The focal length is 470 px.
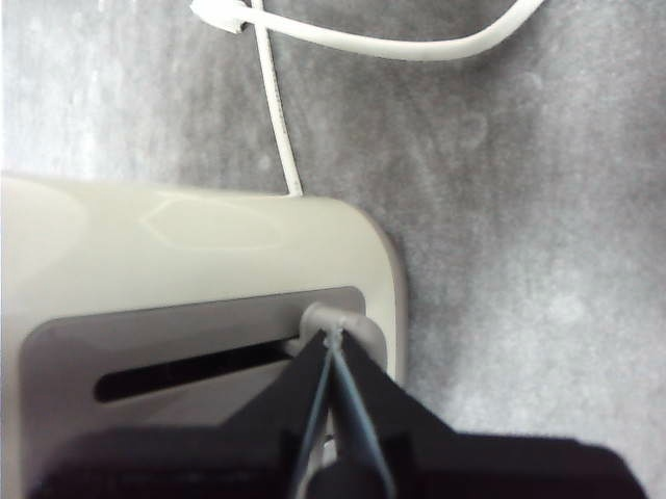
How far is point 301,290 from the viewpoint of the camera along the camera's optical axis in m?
0.15

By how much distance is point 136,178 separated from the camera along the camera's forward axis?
429 millimetres

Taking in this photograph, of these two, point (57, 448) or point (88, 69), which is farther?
point (88, 69)

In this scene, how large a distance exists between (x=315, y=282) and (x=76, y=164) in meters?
0.49

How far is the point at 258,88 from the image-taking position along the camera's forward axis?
297 millimetres

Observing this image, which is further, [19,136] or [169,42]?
[19,136]

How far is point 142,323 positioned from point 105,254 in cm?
2.0

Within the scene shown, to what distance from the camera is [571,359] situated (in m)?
0.17

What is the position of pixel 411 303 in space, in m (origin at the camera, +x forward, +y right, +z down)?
(0.217, 0.033, 0.026)

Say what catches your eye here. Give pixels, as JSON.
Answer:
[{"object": "button", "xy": [335, 321]}]

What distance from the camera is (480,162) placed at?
192 mm

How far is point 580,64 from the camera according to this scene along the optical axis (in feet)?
0.54

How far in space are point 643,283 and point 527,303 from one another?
0.129 feet

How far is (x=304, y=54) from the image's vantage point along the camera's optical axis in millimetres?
265

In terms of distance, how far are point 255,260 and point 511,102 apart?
0.12 meters

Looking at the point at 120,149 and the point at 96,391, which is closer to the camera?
the point at 96,391

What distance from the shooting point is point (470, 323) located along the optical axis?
0.646ft

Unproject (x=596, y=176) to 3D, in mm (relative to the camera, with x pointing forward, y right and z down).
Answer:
(163, 88, -25)
